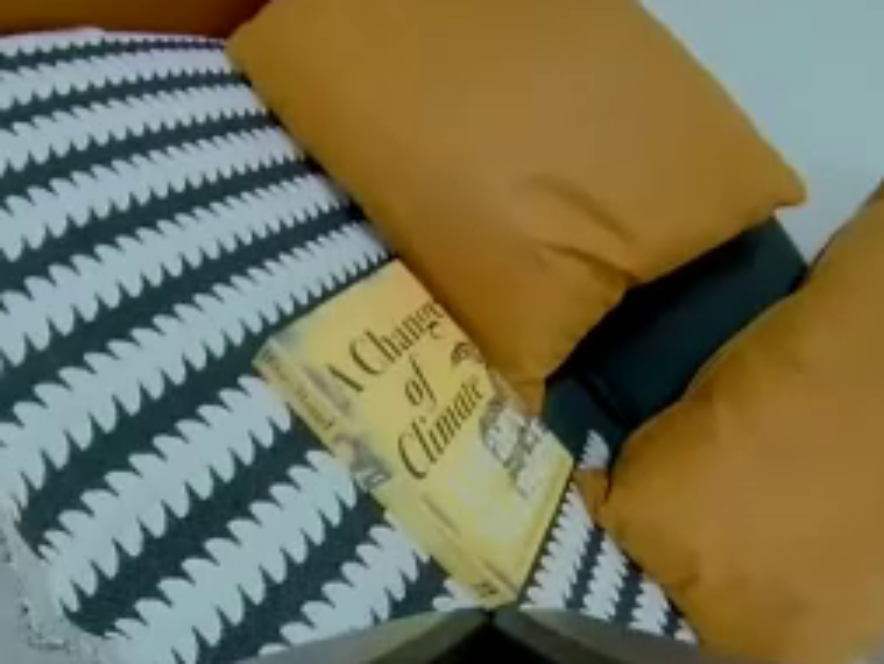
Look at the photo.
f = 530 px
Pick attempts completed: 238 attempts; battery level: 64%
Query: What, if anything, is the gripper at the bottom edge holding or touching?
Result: Its tips are right by the lower corner of the yellow book, but it isn't clear whether they are touching or gripping it.
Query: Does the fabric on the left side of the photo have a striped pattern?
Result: Yes, it has light and dark stripes with scalloped edges.
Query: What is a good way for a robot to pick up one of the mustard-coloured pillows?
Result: Pinch a corner and lift gently.
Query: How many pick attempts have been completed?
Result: 238 pick attempts have been completed.
Query: Give me a length estimate for the book near (424, 421). Reply in plain English.
Result: 23.5 cm or so.
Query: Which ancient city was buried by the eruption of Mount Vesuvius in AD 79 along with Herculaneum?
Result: Pompeii was buried by that eruption.
